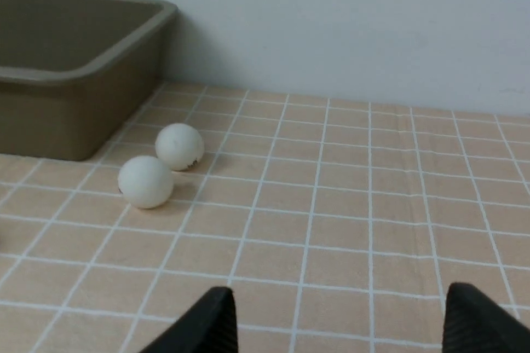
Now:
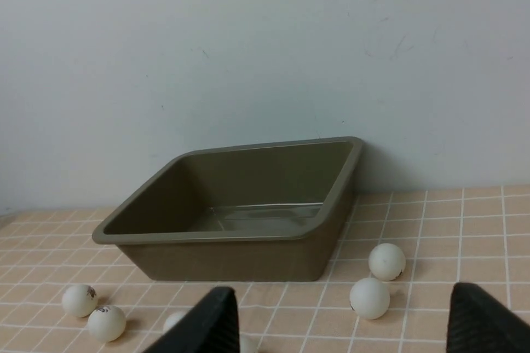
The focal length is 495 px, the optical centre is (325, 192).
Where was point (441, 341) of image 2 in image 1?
[227, 238]
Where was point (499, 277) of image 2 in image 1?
[307, 180]
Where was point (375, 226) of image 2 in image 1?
[178, 115]
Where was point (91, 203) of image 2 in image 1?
out of view
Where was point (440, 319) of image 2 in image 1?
[232, 215]
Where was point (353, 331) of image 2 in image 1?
[117, 220]
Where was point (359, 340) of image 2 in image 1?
[123, 230]
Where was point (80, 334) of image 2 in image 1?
out of view
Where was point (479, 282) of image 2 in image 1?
[285, 183]
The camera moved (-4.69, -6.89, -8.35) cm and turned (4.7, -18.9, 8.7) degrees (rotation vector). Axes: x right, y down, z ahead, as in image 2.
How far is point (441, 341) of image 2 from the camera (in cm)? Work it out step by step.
In image 1: (227, 238)
Lens distortion: small
Without the rotation = (227, 238) rotated by (-4.7, 18.9, -8.7) degrees = (403, 281)
Disparity in y = 281 - 341 = -60 px
Pixels from centre = 281 - 192 = 89 px
Depth = (focal length * move down - pixels from centre * move ahead) / disparity = (495 * (-6.89) - 89 * (-8.35)) / (-60) = (-3410.55 - (-743.15)) / (-60) = -2667.4 / (-60) = 44.5 cm
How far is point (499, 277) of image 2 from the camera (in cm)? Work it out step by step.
In image 1: (307, 180)
Lens distortion: small
Without the rotation = (307, 180) rotated by (-4.7, 18.9, -8.7) degrees = (476, 211)
Disparity in y = 211 - 277 = -66 px
Pixels from centre = 211 - 192 = 19 px
Depth = (focal length * move down - pixels from centre * move ahead) / disparity = (495 * (-6.89) - 19 * (-8.35)) / (-66) = (-3410.55 - (-158.65)) / (-66) = -3251.9 / (-66) = 49.3 cm
